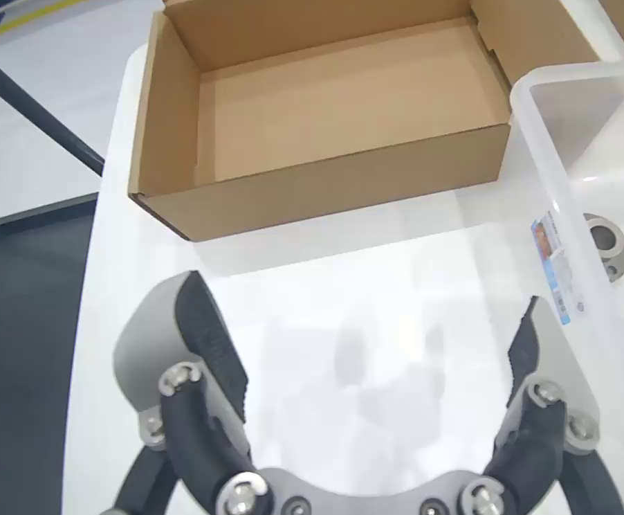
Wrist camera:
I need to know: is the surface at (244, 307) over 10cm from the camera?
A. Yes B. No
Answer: A. Yes
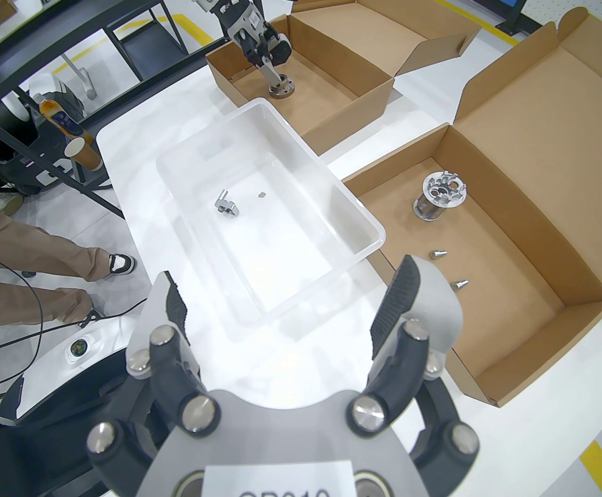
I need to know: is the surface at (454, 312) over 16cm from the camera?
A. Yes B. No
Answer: B. No
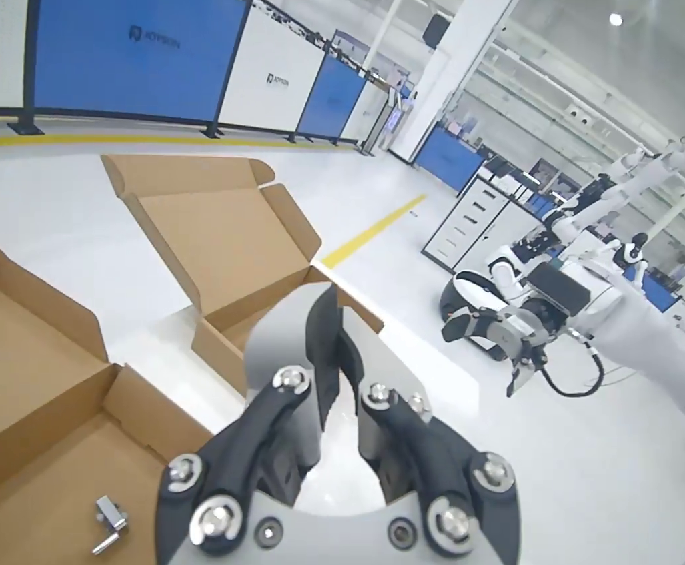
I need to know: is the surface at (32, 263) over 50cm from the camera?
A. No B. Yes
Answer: B. Yes
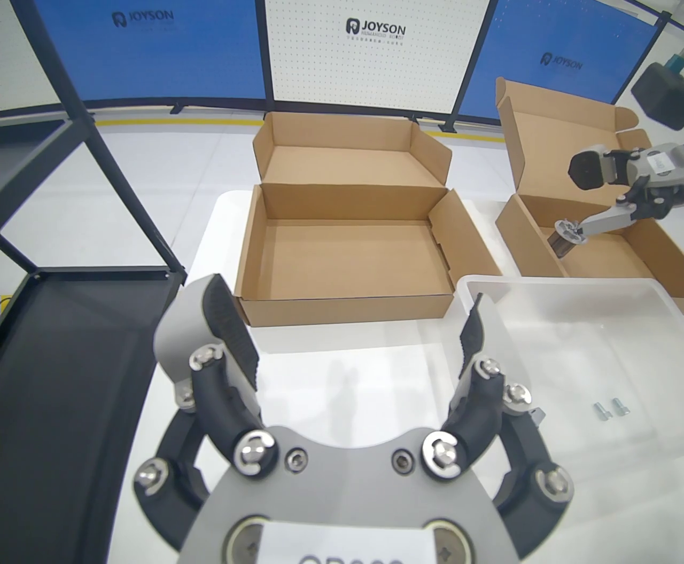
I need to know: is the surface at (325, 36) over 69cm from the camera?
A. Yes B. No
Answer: A. Yes
